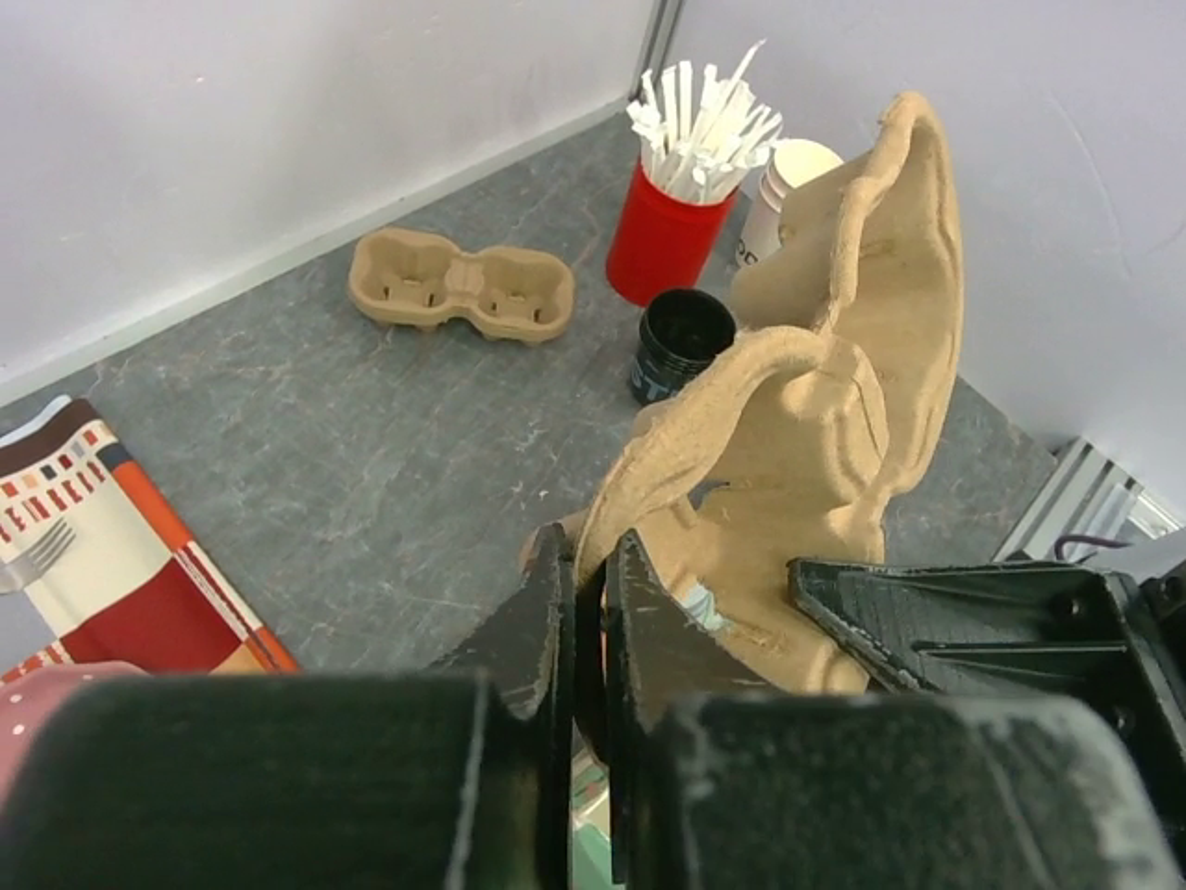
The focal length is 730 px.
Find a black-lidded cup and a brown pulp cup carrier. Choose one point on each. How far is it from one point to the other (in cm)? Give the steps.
Black-lidded cup: at (686, 325), depth ≈ 70.5 cm
Brown pulp cup carrier: at (417, 279), depth ≈ 74.4 cm
Offset in the image plane ≈ 27.6 cm
Depth offset = 74.4 - 70.5 = 3.9 cm
Distance = sqrt(offset in the image plane^2 + depth offset^2) = sqrt(27.6^2 + 3.9^2) = 27.9 cm
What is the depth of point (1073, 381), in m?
0.83
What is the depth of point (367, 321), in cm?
73.0
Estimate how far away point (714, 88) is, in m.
0.70
